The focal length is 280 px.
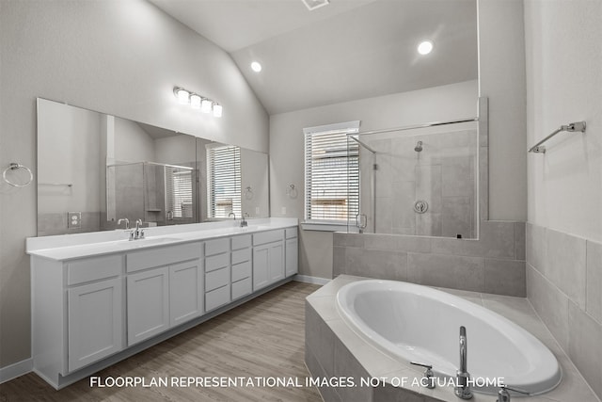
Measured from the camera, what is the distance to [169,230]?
3027 mm

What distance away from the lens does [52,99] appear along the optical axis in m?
2.14

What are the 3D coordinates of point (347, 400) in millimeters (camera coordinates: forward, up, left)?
(1379, -969, -226)

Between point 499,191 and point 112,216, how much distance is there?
10.5ft

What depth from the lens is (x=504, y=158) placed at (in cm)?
214

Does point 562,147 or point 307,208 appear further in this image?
point 307,208

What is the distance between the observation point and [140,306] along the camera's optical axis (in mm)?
2156

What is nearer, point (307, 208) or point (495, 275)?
point (495, 275)

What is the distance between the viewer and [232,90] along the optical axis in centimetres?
390

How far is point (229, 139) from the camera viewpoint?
151 inches

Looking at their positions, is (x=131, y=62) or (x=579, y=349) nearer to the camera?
(x=579, y=349)

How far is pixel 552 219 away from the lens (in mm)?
1542

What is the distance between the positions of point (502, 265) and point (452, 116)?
1866 mm

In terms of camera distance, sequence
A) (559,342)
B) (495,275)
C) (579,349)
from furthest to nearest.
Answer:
(495,275) > (559,342) > (579,349)

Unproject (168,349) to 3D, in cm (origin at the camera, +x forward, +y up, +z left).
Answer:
(231, -121, 108)

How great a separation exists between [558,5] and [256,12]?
8.65 ft

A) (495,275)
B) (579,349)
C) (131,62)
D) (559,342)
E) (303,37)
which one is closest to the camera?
(579,349)

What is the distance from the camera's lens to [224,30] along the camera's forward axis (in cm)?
338

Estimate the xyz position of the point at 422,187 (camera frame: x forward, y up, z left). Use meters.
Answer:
(2.74, 0.13, -1.18)

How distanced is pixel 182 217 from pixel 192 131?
39.6 inches

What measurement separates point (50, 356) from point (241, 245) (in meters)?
1.72

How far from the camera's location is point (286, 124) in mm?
4410

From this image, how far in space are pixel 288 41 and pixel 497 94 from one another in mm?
2411
